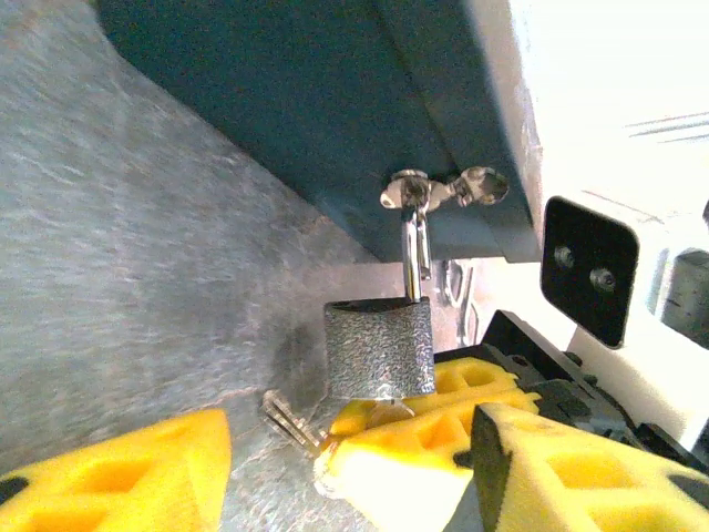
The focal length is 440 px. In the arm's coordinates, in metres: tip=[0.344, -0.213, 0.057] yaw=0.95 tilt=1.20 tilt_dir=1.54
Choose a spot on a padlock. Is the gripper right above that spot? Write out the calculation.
Padlock: at (379, 349)
Spot straight below the gripper: (201, 409)
Offset right in the picture ≈ 0.028 m
Offset up in the picture ≈ 0.014 m
Picture right, in the arm's axes = (cos(yaw), sin(yaw)) = (cos(0.95), sin(0.95)) = (0.582, 0.813)
Picture up, in the arm's axes = (-sin(yaw), cos(yaw)) = (-0.813, 0.582)
Move = offset right * picture right + offset up * picture up = 0.028 * (0.582, 0.813) + 0.014 * (-0.813, 0.582) = (0.005, 0.031) m
Target = tip + move = (0.344, -0.213) + (0.005, 0.031) = (0.349, -0.182) m
Distance to move = sqrt(0.005^2 + 0.031^2) = 0.031 m
Lined up (within 0.02 m)? 0.031 >= 0.02, so no
